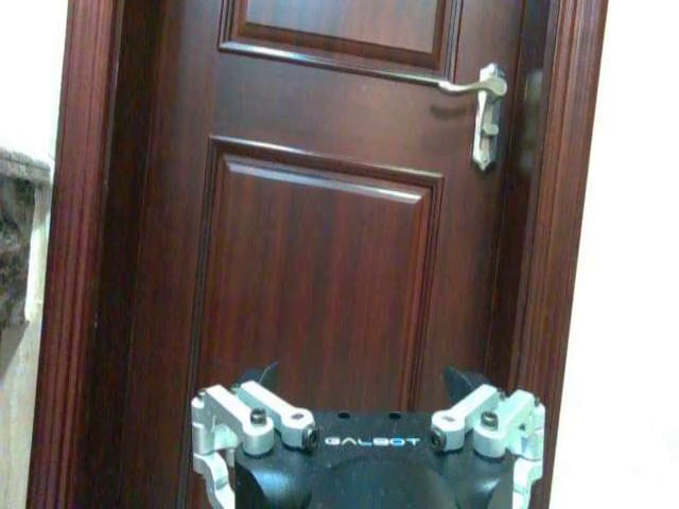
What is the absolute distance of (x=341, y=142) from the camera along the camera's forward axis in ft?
2.135

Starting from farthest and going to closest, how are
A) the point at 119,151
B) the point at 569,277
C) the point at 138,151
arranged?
the point at 138,151 → the point at 119,151 → the point at 569,277

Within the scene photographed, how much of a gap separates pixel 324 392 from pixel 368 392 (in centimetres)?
8.6

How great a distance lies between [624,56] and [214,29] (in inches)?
27.98

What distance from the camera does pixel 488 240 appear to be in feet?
2.112

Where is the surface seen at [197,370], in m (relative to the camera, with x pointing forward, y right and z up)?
(0.662, -0.288, -0.165)

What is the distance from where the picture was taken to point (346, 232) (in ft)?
2.143

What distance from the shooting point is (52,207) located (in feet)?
1.769

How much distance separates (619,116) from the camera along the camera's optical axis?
1.793 ft

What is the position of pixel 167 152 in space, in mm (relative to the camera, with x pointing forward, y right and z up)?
(654, -344, 152)

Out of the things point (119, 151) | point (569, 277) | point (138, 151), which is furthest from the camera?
point (138, 151)

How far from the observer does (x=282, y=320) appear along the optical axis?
658mm

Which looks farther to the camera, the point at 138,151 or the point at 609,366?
the point at 138,151

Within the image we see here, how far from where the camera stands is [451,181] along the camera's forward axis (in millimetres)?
646

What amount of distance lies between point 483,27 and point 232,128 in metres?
0.497

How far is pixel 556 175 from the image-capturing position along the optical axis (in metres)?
0.529

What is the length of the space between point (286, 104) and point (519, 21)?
452mm

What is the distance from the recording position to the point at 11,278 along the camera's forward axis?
0.522m

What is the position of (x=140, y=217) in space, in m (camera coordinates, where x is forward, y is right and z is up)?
(0.649, -0.392, 0.057)

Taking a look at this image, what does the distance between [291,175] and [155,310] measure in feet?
1.078

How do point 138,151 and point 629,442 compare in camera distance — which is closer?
point 629,442

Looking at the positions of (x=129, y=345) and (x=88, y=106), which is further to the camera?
(x=129, y=345)

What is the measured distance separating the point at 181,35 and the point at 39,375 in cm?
50.5
